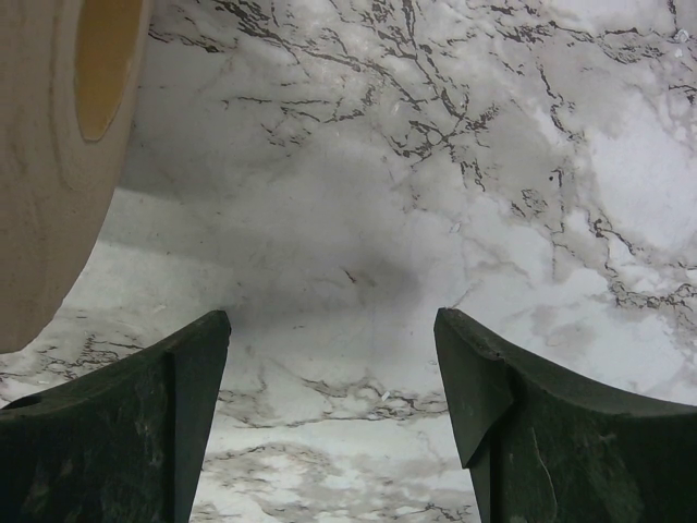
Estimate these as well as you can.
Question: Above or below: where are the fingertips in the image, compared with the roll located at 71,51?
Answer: The fingertips appear below the roll located at 71,51 in the image.

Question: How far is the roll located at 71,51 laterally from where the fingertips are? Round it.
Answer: Probably 3cm left.

